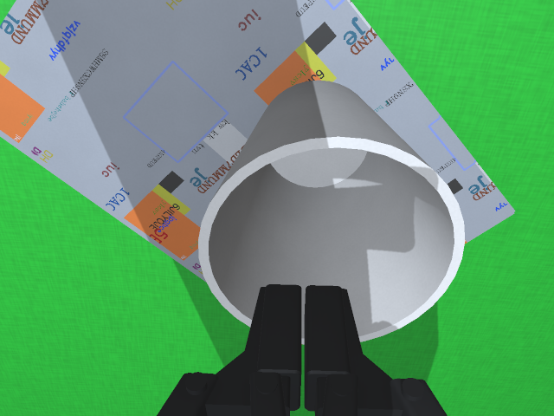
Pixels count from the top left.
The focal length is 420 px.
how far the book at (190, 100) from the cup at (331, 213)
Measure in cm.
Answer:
8.2 centimeters
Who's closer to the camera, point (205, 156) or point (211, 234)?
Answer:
Point (211, 234)
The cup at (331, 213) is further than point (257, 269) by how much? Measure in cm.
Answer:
3.6 centimeters
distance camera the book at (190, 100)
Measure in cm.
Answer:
19.2 centimeters
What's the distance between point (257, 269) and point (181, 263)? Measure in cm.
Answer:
10.0 centimeters
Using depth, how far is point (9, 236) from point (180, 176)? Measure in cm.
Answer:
12.7 centimeters
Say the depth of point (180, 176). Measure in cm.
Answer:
21.3 centimeters
